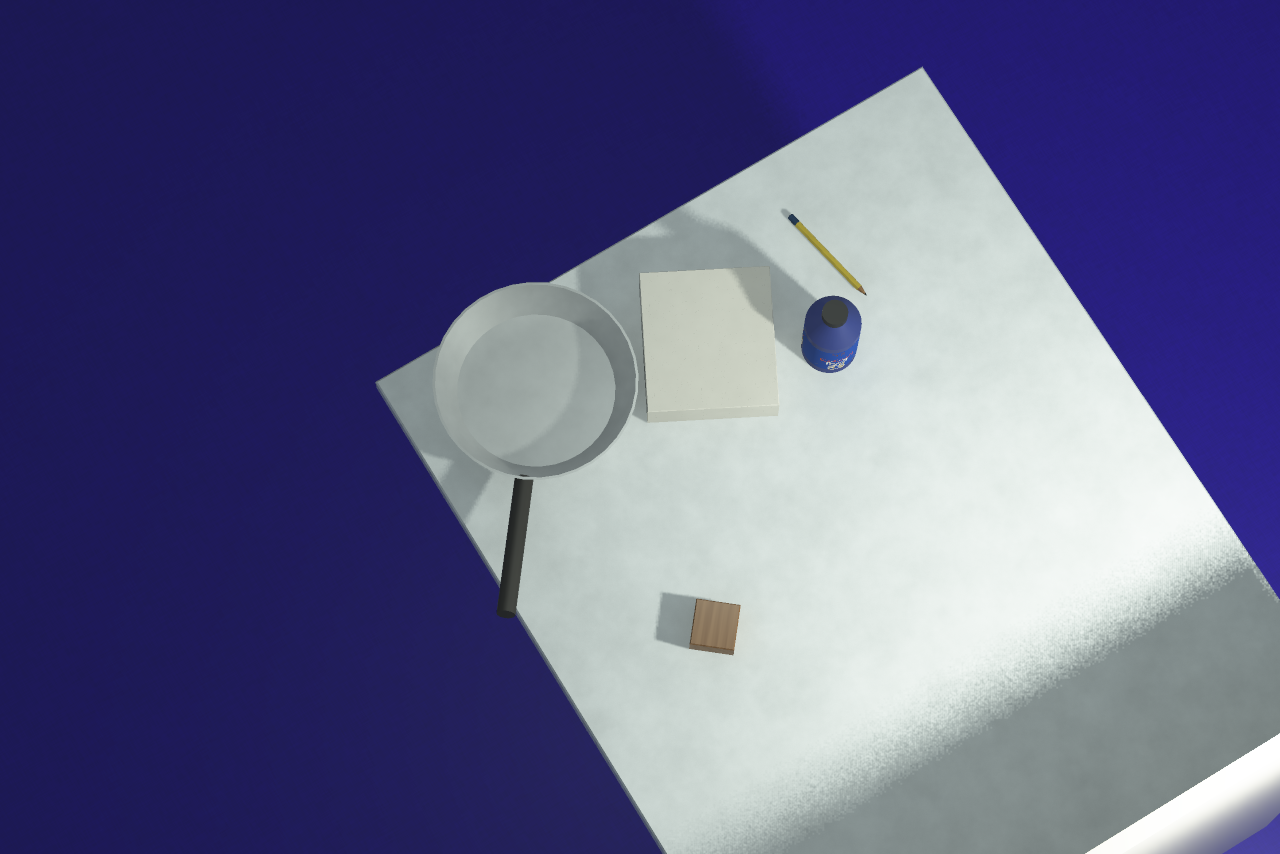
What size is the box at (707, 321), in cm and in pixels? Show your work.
True span ≈ 17.9 cm
Edge pixels: (704, 269), (713, 418)
Span in the image = √((713 − 704)² + (418 − 269)²) = 149 px
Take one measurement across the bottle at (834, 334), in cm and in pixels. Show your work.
True span ≈ 6.4 cm
Edge pixels: (803, 329), (858, 338)
Span in the image = √((858 − 803)² + (338 − 329)²) = 56 px
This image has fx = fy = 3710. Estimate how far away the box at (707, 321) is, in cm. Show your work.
Distance from the camera = focal length × true span / span in the image = 3710 × 17.9 / 149 = 445.7 cm
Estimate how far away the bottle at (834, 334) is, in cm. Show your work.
Distance from the camera = focal length × true span / span in the image = 3710 × 6.4 / 56 = 424.0 cm
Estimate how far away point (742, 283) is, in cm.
434.6
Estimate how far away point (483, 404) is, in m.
4.350
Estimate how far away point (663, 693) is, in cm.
426.2
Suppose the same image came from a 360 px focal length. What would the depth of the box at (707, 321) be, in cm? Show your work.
Distance from the camera = focal length × true span / span in the image = 360 × 17.9 / 149 = 43.2 cm
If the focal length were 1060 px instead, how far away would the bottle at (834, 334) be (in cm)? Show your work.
Distance from the camera = focal length × true span / span in the image = 1060 × 6.4 / 56 = 121.1 cm
